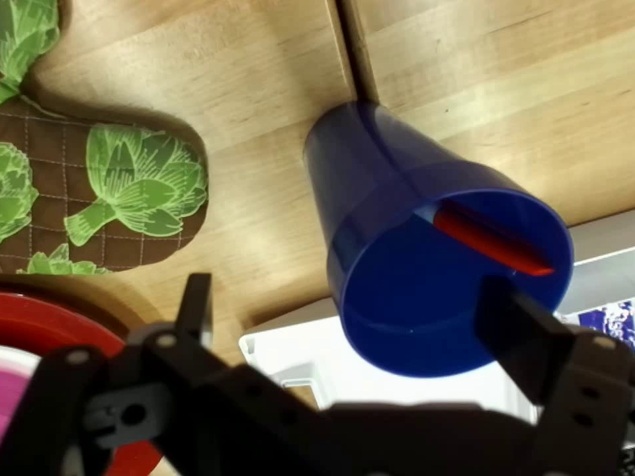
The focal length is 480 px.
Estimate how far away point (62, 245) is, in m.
0.287
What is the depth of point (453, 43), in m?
0.283
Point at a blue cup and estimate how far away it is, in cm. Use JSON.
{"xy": [405, 273], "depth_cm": 24.5}
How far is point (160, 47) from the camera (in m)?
0.271
